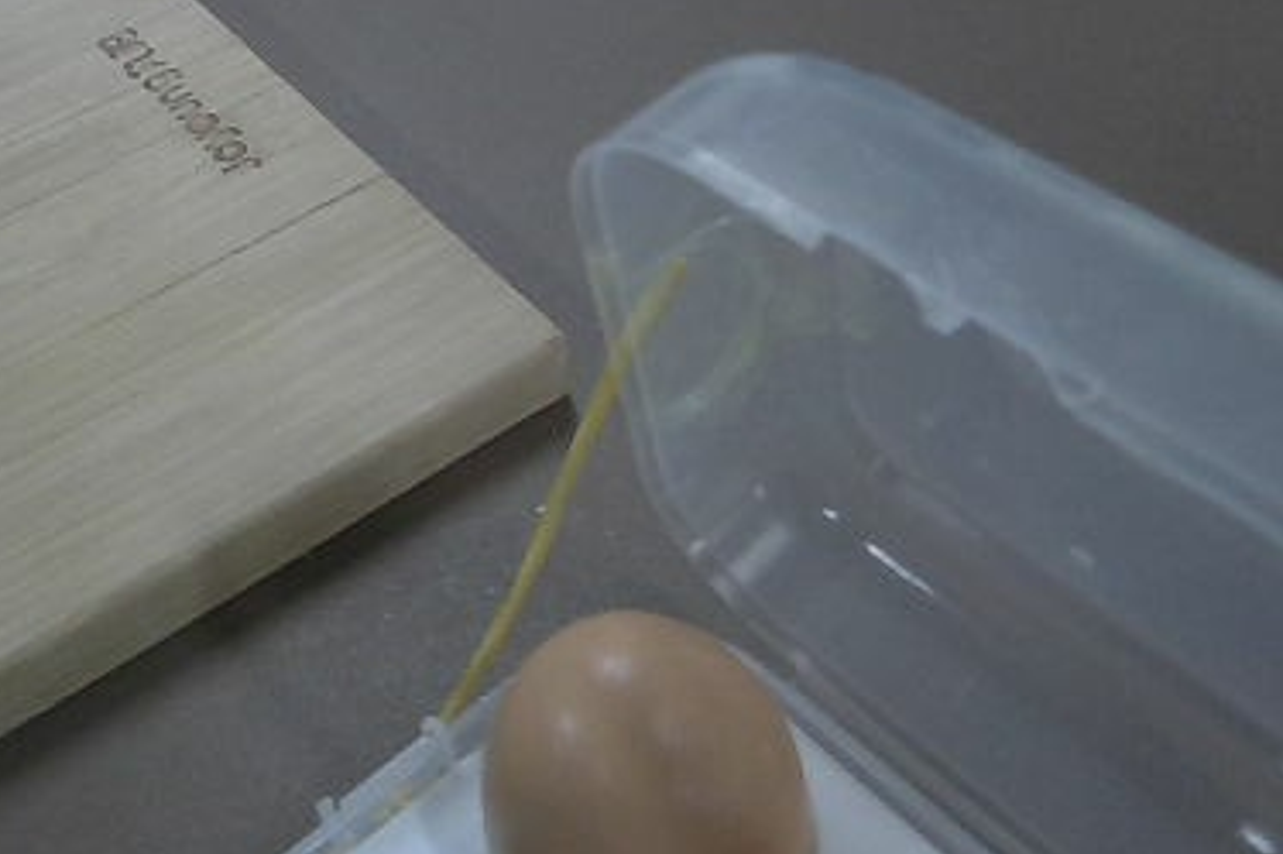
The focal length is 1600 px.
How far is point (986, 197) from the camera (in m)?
0.144
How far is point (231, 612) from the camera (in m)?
0.285
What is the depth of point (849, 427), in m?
0.215
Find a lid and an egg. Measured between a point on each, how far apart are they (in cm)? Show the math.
Lid: pixel (1092, 536), depth ≈ 19.8 cm
Egg: pixel (643, 793), depth ≈ 19.2 cm
Difference across the image ≈ 6.4 cm
Depth difference = 19.8 - 19.2 = 0.6 cm
Total distance = √(difference across the image² + depth difference²) = √(6.4² + 0.6²) = 6.4 cm
